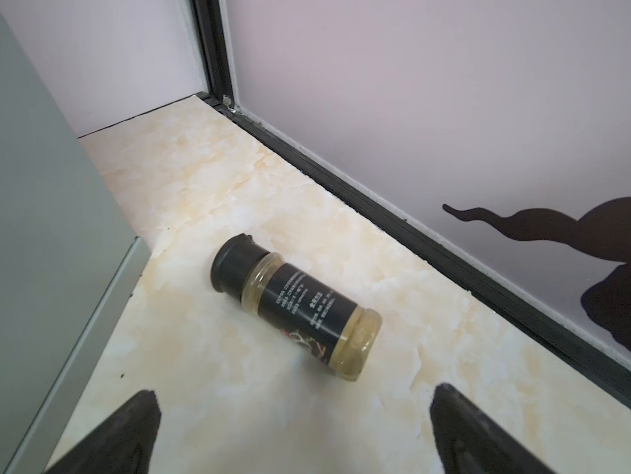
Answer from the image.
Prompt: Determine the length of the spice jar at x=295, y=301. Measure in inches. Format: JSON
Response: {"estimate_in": 4.1}

